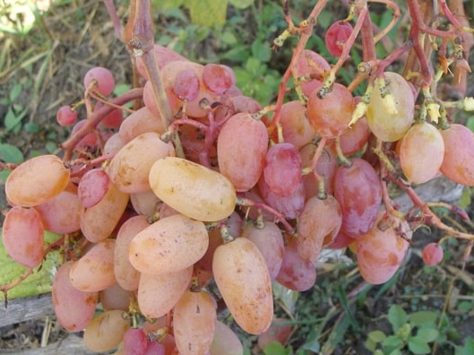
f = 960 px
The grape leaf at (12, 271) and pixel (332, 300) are 7.0 inches apart.
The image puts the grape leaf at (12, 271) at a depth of 17.0 inches.
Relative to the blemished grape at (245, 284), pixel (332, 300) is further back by 7.1 inches.
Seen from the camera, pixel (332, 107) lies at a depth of 13.0 inches.
